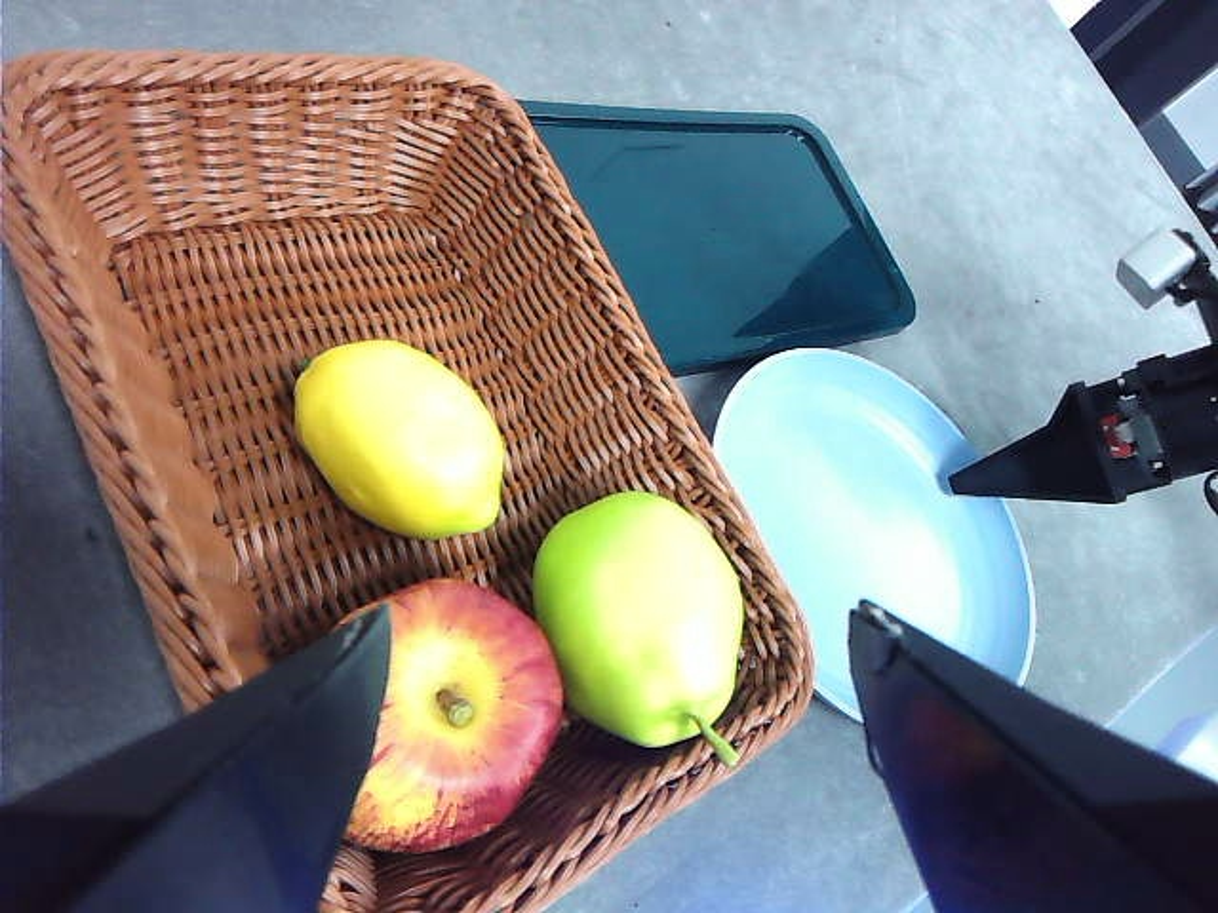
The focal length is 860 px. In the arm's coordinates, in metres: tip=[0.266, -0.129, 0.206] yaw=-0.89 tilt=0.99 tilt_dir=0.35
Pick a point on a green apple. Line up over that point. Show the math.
Green apple: pixel (638, 609)
Where the gripper would land: (354, 844)
Gap right in the image ≈ 0.059 m
Gap up in the image ≈ 0.059 m
Image right, in the arm's axes = (cos(yaw), sin(yaw)) = (cos(-0.89), sin(-0.89)) = (0.629, -0.777)
Image up, in the arm's axes = (-sin(yaw), cos(yaw)) = (0.777, 0.629)
Move = gap right * image right + gap up * image up = 0.059 * (0.629, -0.777) + 0.059 * (0.777, 0.629) = (0.083, -0.009) m
Target = tip + move = (0.266, -0.129) + (0.083, -0.009) = (0.349, -0.138) m
Length of the move = sqrt(0.083^2 + (-0.009)^2) = 0.083 m
Lined up already (within 0.02 m)? 0.083 >= 0.02, so no
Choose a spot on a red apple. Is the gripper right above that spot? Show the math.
Red apple: pixel (459, 706)
Where the gripper would land: (354, 844)
Gap right in the image ≈ 0.010 m
Gap up in the image ≈ 0.027 m
Image right, in the arm's axes = (cos(yaw), sin(yaw)) = (cos(-0.89), sin(-0.89)) = (0.629, -0.777)
Image up, in the arm's axes = (-sin(yaw), cos(yaw)) = (0.777, 0.629)
Move = gap right * image right + gap up * image up = 0.010 * (0.629, -0.777) + 0.027 * (0.777, 0.629) = (0.027, 0.009) m
Target = tip + move = (0.266, -0.129) + (0.027, 0.009) = (0.293, -0.120) m
Length of the move = sqrt(0.027^2 + 0.009^2) = 0.028 m
Lined up (within 0.02 m)? 0.028 >= 0.02, so no
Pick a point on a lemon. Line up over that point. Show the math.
Lemon: pixel (402, 438)
Where the gripper would land: (354, 844)
Gap right in the image ≈ -0.016 m (measured in the arm's xy plane; from this camera angle, the point appears right of the landing spot)
Gap up in the image ≈ 0.109 m
Image right, in the arm's axes = (cos(yaw), sin(yaw)) = (cos(-0.89), sin(-0.89)) = (0.629, -0.777)
Image up, in the arm's axes = (-sin(yaw), cos(yaw)) = (0.777, 0.629)
Move = gap right * image right + gap up * image up = -0.016 * (0.629, -0.777) + 0.109 * (0.777, 0.629) = (0.075, 0.081) m
Target = tip + move = (0.266, -0.129) + (0.075, 0.081) = (0.341, -0.048) m
Length of the move = sqrt(0.075^2 + 0.081^2) = 0.110 m
Lined up already (within 0.02 m)? 0.110 >= 0.02, so no
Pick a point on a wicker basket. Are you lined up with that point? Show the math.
Wicker basket: pixel (155, 495)
Where the gripper would land: (354, 844)
Gap right in the image ≈ -0.077 m
Gap up in the image ≈ 0.072 m
Image right, in the arm's axes = (cos(yaw), sin(yaw)) = (cos(-0.89), sin(-0.89)) = (0.629, -0.777)
Image up, in the arm's axes = (-sin(yaw), cos(yaw)) = (0.777, 0.629)
Move = gap right * image right + gap up * image up = -0.077 * (0.629, -0.777) + 0.072 * (0.777, 0.629) = (0.008, 0.105) m
Target = tip + move = (0.266, -0.129) + (0.008, 0.105) = (0.274, -0.024) m
Length of the move = sqrt(0.008^2 + 0.105^2) = 0.105 m
Lined up (within 0.02 m)? 0.105 >= 0.02, so no
